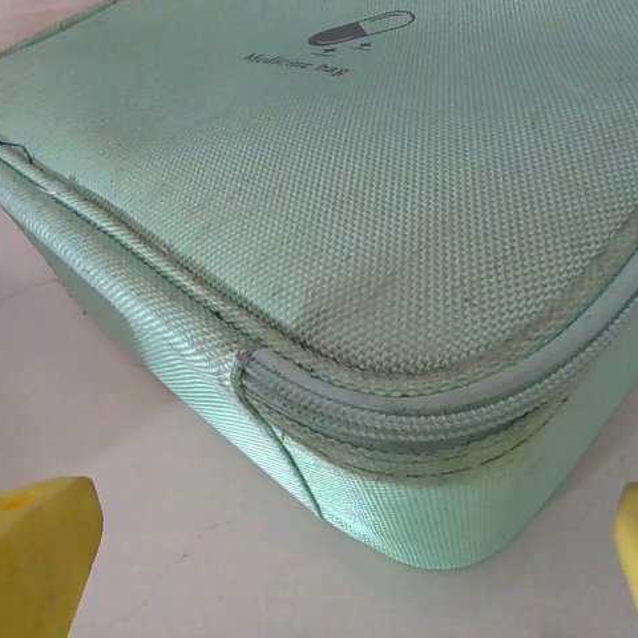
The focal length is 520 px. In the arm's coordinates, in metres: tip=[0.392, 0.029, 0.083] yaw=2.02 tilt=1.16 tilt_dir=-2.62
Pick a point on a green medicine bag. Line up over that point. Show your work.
Green medicine bag: at (367, 239)
Spot straight below the gripper: (393, 593)
Error right in the image ~ 0.004 m
Error up in the image ~ 0.048 m
Image right, in the arm's axes = (cos(yaw), sin(yaw)) = (cos(2.02), sin(2.02)) = (-0.434, 0.901)
Image up, in the arm's axes = (-sin(yaw), cos(yaw)) = (-0.901, -0.434)
Move = error right * image right + error up * image up = 0.004 * (-0.434, 0.901) + 0.048 * (-0.901, -0.434) = (-0.045, -0.017) m
Target = tip + move = (0.392, 0.029) + (-0.045, -0.017) = (0.347, 0.012) m
Length of the move = sqrt((-0.045)**2 + (-0.017)**2) = 0.048 m
Lined up already (within 0.02 m)? 0.048 >= 0.02, so no
